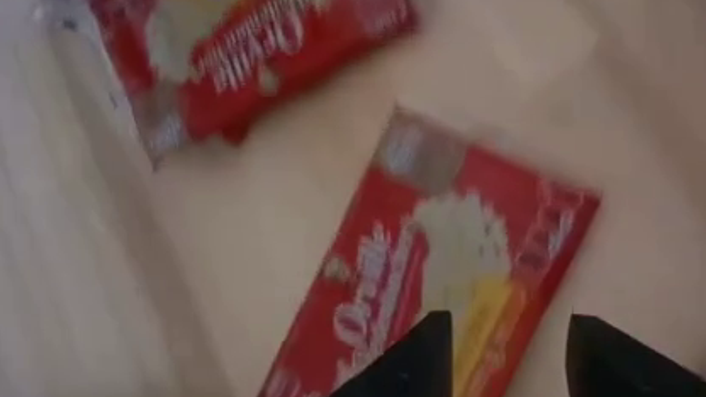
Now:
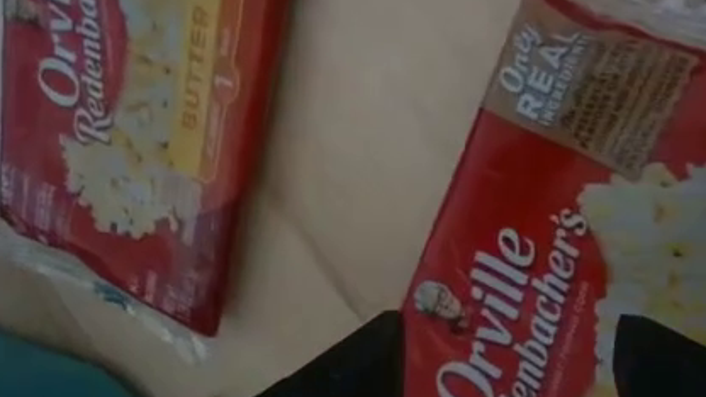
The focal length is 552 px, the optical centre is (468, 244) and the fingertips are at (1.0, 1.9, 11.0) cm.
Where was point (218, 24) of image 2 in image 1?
[497, 320]
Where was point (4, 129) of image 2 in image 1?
[285, 348]
